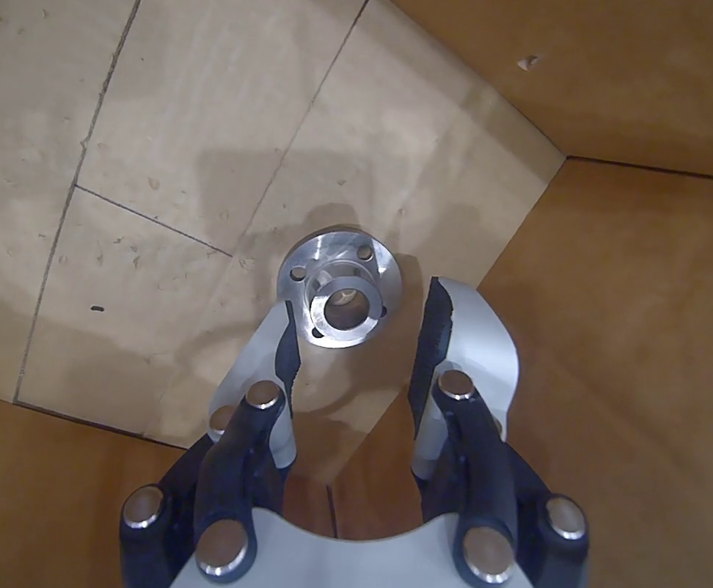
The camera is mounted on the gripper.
What's the spatial distance between the round metal fitting @ (337, 295) and the spot at (119, 446)? In centimetres, please.

12.9 cm

How far does the camera sit from the spot at (119, 446)? In centimetres, please.

16.6 cm

please estimate depth for the spot at (276, 443)
In centimetres, please.

7.7 cm

camera to the spot at (348, 381) longer than camera to the spot at (384, 134)?

yes

